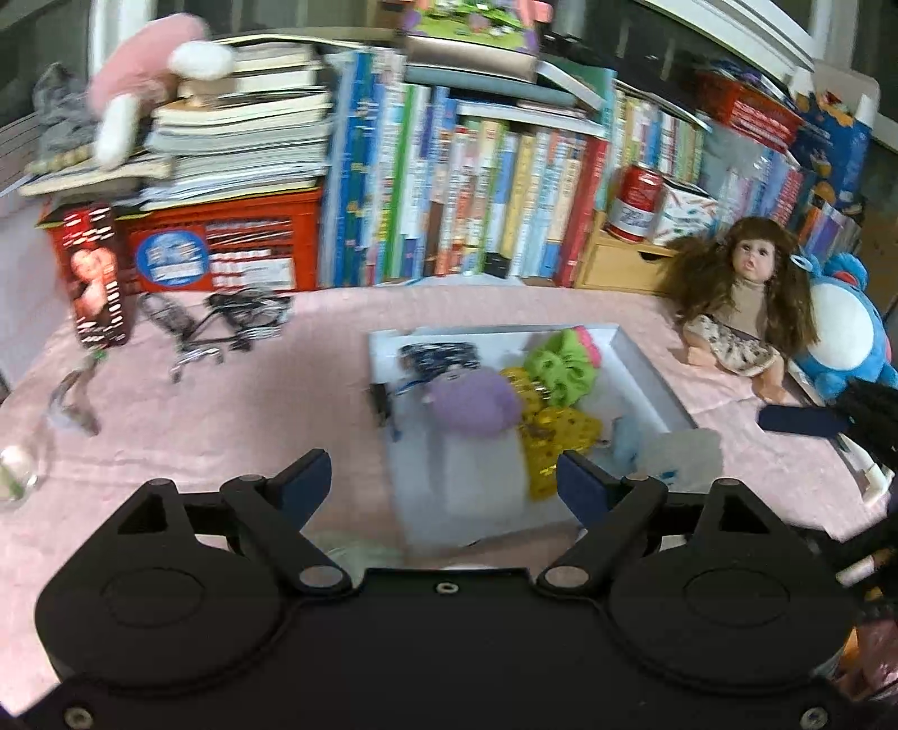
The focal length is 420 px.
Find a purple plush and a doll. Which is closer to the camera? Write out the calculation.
Purple plush: at (469, 401), depth ≈ 29.9 cm
Doll: at (740, 292), depth ≈ 48.9 cm
Comparison: 29.9 < 48.9
Closer to the camera: purple plush
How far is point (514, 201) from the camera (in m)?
0.549
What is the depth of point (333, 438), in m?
0.340
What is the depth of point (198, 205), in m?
0.378
